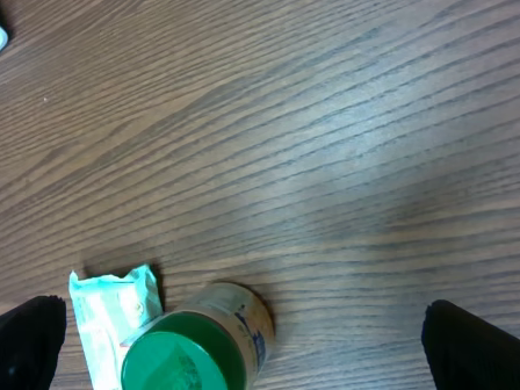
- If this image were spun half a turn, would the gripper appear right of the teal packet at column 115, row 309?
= no
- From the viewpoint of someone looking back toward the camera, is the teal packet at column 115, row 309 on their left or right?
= right
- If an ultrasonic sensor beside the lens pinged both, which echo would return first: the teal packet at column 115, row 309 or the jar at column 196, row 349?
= the jar
